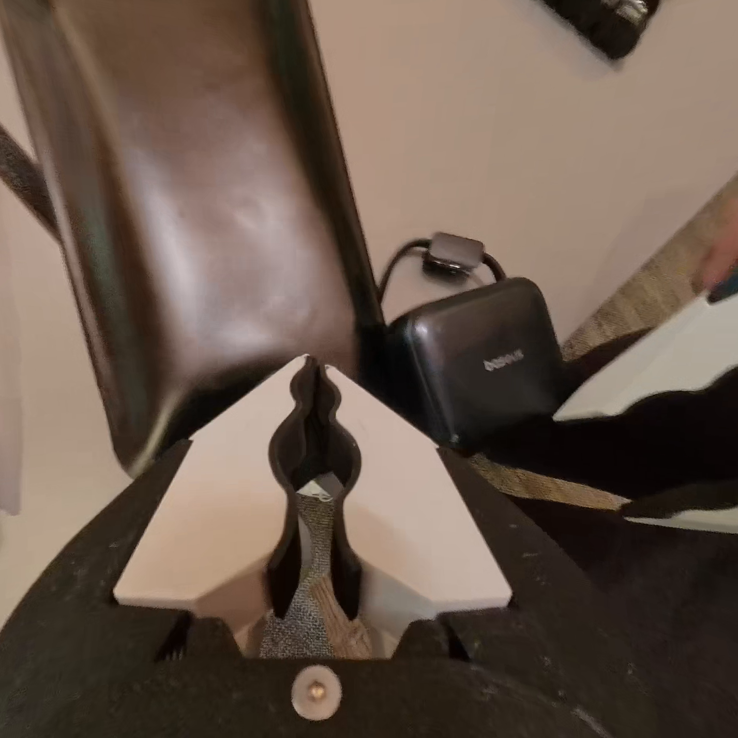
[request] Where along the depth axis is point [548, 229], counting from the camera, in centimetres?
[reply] about 22.0 centimetres
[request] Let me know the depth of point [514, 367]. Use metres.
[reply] about 0.169 metres
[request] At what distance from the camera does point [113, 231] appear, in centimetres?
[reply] about 14.5 centimetres
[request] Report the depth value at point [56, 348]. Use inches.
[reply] about 6.3 inches
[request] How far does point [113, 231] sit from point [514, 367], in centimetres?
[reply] about 15.7 centimetres
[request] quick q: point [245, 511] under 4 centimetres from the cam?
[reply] no
